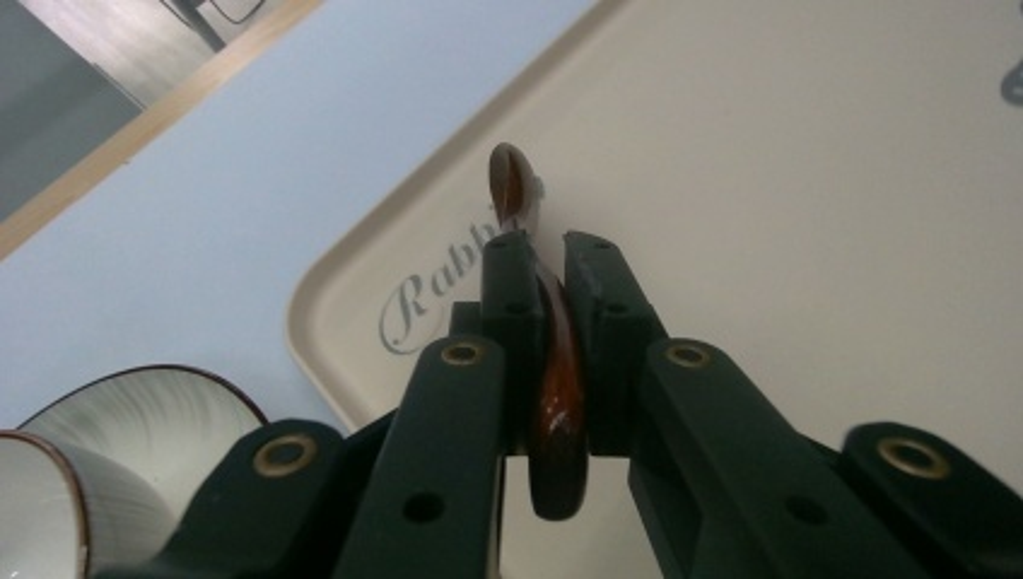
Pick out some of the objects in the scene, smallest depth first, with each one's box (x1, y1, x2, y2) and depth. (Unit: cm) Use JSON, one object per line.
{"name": "white cup", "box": [0, 429, 176, 579], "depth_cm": 17.0}
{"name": "beige tray", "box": [287, 0, 1023, 577], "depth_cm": 19.3}

